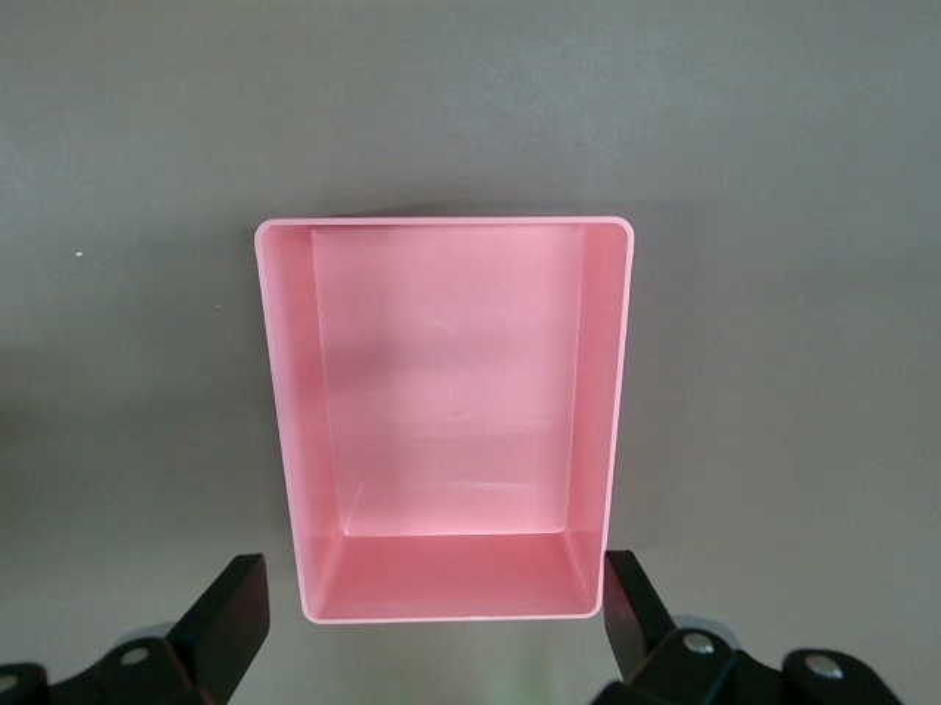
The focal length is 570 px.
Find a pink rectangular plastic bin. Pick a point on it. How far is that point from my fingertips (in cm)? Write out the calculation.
Where the fingertips would meet: at (436, 561), depth ≈ 16.4 cm
Pink rectangular plastic bin: at (446, 351), depth ≈ 48.8 cm
Ahead = object depth - fingertip depth = 48.8 - 16.4 = 32.4 cm
Right of the fingertips ≈ -1.3 cm
Down from the fingertips ≈ -6.2 cm
Total distance = sqrt(ahead^2 + right^2 + down^2) = sqrt(32.4^2 + (-1.3)^2 + (-6.2)^2) = 33.0 cm
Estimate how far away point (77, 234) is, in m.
0.447
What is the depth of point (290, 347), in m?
0.413
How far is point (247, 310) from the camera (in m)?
0.471
